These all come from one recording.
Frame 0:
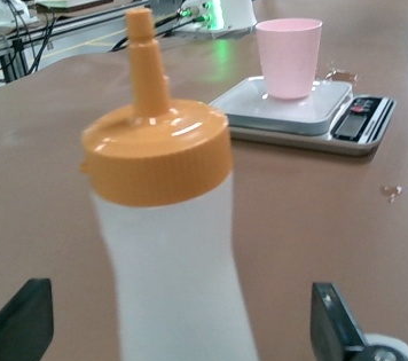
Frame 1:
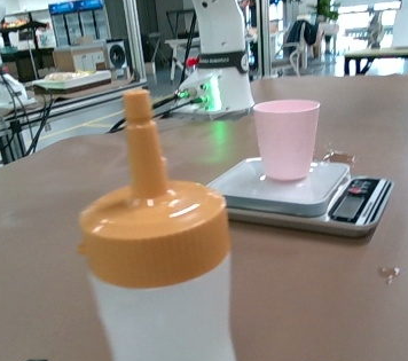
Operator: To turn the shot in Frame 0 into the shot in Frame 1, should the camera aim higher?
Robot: Yes.
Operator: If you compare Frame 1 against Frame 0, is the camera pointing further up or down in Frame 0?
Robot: Down.
